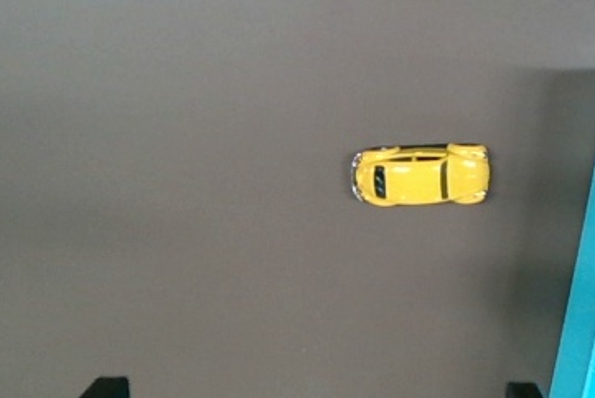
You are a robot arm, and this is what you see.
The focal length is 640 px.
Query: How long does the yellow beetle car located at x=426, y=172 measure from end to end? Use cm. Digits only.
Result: 10.9
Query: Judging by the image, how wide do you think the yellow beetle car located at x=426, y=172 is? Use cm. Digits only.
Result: 4.6
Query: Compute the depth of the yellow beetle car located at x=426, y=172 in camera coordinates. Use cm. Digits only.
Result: 49.4
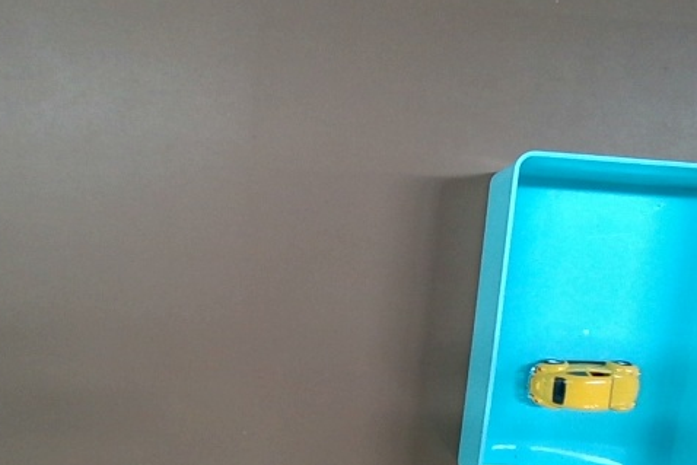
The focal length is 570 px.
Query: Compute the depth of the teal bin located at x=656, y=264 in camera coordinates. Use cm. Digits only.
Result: 54.7
